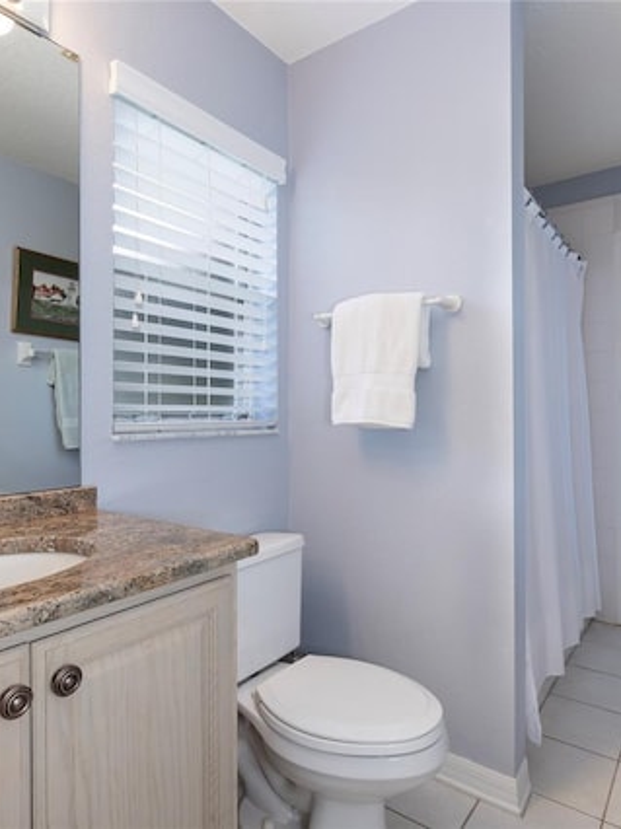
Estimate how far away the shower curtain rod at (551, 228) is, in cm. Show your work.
Edge pixels: (524, 190), (584, 264)
Real size ≈ 37.9 cm
Size in pixels = √((584 - 524)² + (264 - 190)²) = 95 px
Focal length ≈ 530 px
Distance = focal length × real size / size in pixels = 530 × 37.9 / 95 = 211.4 cm
